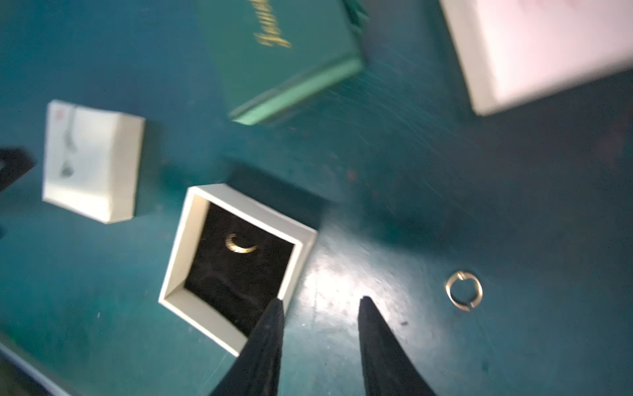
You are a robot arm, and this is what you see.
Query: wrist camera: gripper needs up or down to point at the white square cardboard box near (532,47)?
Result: up
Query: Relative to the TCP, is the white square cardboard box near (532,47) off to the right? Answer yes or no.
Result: yes
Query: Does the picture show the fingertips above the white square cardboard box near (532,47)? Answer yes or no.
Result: no
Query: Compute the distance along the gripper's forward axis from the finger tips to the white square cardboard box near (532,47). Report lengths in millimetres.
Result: approx. 50 millimeters
